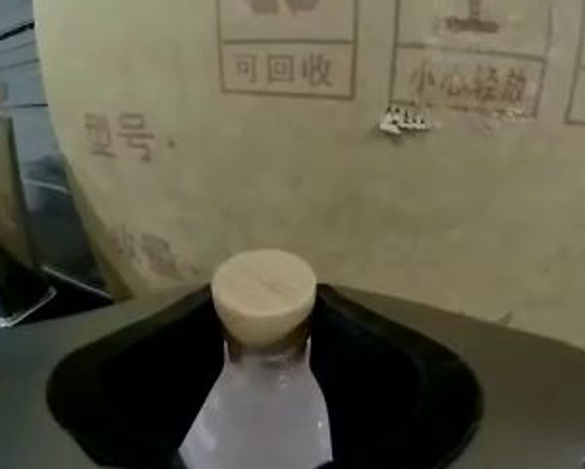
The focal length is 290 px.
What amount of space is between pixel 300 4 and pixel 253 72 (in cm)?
2.7

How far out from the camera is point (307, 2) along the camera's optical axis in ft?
0.222

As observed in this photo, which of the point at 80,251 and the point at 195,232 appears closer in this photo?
the point at 195,232

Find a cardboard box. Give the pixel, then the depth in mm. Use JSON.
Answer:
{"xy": [435, 72], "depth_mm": 71}

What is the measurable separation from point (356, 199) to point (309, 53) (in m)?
0.053

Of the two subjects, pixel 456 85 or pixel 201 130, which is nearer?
pixel 456 85

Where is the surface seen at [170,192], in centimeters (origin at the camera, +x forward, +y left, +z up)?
(13.1, 5.7, 1.8)

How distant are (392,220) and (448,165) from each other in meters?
0.028

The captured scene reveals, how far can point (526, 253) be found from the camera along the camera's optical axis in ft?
0.326

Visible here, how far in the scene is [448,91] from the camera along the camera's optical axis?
0.239 feet

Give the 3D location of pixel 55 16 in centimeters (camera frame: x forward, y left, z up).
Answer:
(9.8, 13.0, 10.6)

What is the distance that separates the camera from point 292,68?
0.081 meters

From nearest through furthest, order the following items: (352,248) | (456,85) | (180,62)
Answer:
(456,85), (180,62), (352,248)

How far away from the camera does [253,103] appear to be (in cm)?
9.2

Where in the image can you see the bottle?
[251, 439]

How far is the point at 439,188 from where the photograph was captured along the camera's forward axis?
0.303ft

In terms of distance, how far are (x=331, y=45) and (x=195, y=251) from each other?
0.384ft

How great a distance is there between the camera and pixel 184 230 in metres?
0.143

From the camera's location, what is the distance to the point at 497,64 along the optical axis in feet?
0.210
